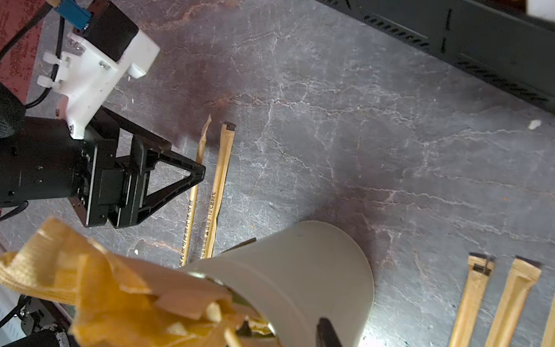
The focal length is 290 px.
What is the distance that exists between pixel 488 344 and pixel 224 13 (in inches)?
14.54

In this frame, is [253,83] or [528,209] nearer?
[528,209]

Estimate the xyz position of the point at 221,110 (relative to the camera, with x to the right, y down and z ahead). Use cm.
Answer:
(-6.0, -6.4, 31.7)

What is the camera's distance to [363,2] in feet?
0.712

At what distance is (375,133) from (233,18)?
0.191m

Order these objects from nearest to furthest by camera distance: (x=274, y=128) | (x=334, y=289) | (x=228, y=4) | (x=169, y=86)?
(x=334, y=289) → (x=274, y=128) → (x=228, y=4) → (x=169, y=86)

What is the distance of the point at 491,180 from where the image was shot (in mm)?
207

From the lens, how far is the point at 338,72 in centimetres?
26.0

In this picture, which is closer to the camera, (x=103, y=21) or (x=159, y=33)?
(x=103, y=21)

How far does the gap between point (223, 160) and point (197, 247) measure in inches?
3.87

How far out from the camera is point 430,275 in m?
0.225

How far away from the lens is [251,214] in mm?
299

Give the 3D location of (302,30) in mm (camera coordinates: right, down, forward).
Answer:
(24, -128, 277)

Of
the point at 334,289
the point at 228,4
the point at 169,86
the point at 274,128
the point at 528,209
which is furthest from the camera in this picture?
the point at 169,86

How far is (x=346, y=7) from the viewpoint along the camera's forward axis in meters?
0.243

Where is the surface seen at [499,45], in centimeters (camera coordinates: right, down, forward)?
(12.6, -6.8, 15.9)

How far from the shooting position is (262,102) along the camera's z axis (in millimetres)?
295

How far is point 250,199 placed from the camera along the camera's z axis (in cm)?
30.0

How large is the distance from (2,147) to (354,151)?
0.251 m

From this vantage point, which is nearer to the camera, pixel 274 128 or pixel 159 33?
pixel 274 128

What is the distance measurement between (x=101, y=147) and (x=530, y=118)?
1.005 feet

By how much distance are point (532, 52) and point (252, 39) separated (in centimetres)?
23.4

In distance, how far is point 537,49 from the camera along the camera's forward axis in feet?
0.466
